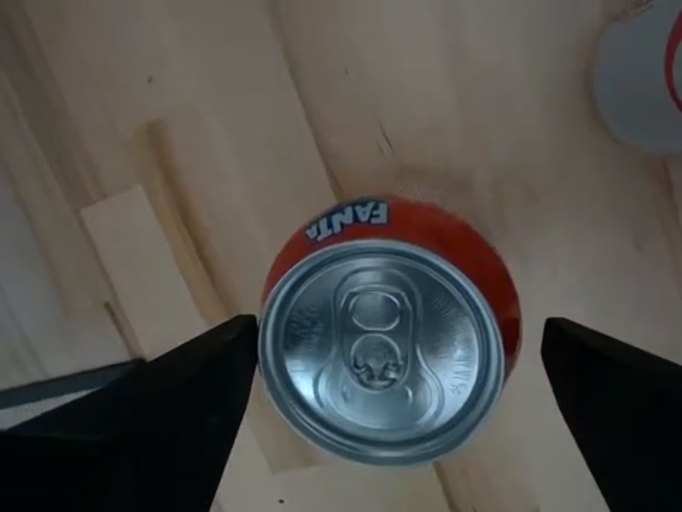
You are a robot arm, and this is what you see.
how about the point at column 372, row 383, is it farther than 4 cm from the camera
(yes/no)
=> yes
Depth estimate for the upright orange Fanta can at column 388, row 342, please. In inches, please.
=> 3.8 in
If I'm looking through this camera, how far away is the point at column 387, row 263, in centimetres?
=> 9.3 cm
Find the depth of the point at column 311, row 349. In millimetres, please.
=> 101 mm
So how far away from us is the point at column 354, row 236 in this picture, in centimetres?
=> 9.5 cm
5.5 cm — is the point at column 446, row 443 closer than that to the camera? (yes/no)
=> no
